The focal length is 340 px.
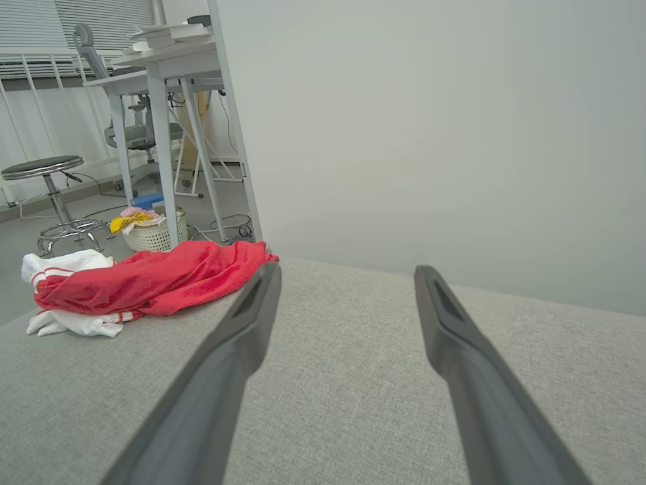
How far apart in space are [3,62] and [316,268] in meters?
3.012

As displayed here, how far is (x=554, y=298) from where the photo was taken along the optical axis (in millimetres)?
568

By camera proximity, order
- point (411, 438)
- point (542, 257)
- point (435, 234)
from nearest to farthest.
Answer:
point (411, 438) → point (542, 257) → point (435, 234)

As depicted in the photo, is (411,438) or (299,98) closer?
(411,438)

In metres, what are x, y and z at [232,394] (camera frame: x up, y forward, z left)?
(-0.033, 0.074, 0.020)

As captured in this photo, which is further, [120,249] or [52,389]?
[120,249]

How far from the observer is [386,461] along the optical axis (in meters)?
0.219

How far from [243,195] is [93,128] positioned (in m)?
1.591

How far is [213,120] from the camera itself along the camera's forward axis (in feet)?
9.856

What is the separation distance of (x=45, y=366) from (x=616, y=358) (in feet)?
1.842

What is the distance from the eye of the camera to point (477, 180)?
56.2 cm

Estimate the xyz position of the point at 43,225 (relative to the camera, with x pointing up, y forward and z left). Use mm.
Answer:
(114, 2246, 1861)

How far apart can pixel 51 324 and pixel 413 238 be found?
0.587 m

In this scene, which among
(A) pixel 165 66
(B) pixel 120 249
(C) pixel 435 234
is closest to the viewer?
(C) pixel 435 234

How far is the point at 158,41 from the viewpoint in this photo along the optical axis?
91.7cm

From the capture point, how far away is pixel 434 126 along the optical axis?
1.853 feet

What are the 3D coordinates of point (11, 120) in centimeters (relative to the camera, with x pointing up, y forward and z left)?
(86.2, 235.4, 220.6)

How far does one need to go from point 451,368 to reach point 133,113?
3104 millimetres

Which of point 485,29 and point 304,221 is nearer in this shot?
point 485,29

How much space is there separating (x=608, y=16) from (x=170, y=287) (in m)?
0.649

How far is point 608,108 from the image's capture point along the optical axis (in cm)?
43.3

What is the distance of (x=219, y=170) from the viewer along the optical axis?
3.039 m

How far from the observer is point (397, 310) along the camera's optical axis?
1.223 feet
